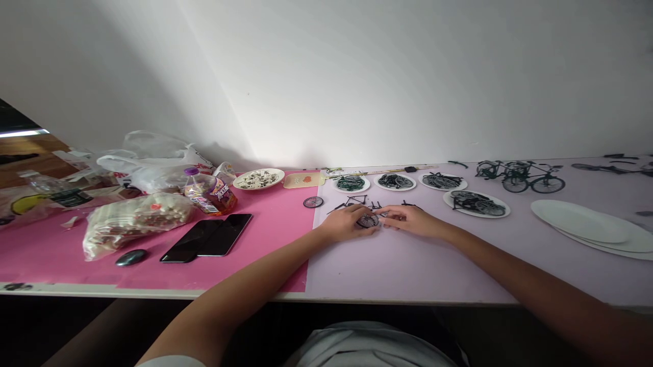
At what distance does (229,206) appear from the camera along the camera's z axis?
520 mm

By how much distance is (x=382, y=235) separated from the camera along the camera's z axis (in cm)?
37.8

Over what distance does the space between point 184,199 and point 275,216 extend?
0.312 meters

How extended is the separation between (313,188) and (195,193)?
1.192 ft

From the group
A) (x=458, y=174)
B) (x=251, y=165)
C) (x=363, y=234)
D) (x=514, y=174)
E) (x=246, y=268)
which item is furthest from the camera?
(x=251, y=165)

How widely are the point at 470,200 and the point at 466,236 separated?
0.833 feet

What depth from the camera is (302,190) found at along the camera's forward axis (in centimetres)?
61.8

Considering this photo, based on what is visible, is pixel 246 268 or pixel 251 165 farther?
pixel 251 165

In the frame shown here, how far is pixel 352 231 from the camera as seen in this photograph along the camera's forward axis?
37.5 cm

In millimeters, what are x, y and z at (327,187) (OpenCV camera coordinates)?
(7, 17, 615)

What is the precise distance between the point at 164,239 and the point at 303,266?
0.427 m

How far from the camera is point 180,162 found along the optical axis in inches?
23.70

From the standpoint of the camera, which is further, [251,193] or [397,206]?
[251,193]

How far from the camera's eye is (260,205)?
0.551 meters

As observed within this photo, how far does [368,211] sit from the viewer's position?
1.325 feet

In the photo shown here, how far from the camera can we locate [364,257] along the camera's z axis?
0.330 meters

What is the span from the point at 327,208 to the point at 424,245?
272 millimetres

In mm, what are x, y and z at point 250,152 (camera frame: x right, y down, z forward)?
(-349, -193, 747)

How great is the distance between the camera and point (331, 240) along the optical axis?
362mm

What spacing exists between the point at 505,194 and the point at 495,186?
5.4 cm

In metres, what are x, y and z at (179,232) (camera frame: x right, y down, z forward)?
(-0.426, 0.188, 0.468)

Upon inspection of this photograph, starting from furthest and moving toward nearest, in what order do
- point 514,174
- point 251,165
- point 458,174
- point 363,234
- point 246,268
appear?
1. point 251,165
2. point 458,174
3. point 514,174
4. point 363,234
5. point 246,268
